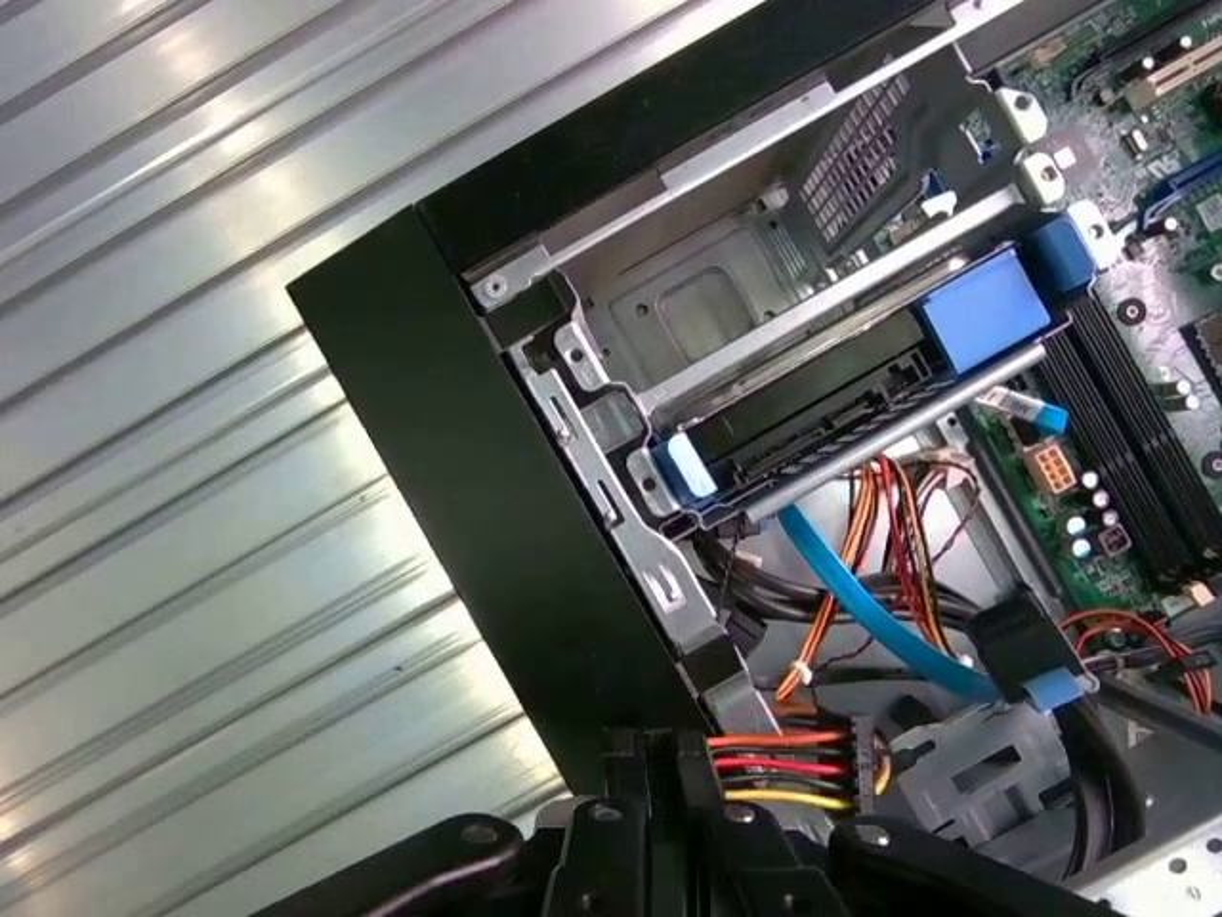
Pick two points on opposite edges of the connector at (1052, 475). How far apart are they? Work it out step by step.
Physical size: about 2.1 cm
Opposite edges: (1038, 447), (1061, 491)
Size in pixels = sqrt((1061 - 1038)^2 + (491 - 447)^2) = 50 px
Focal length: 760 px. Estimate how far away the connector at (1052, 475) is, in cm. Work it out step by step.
Depth = focal length * physical size / size in pixels = 760 * 2.1 / 50 = 31.9 cm
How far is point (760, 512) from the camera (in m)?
0.19
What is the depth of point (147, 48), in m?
0.34
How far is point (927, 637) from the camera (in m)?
0.27
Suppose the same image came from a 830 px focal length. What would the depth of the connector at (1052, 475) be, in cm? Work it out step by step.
Depth = focal length * physical size / size in pixels = 830 * 2.1 / 50 = 34.9 cm
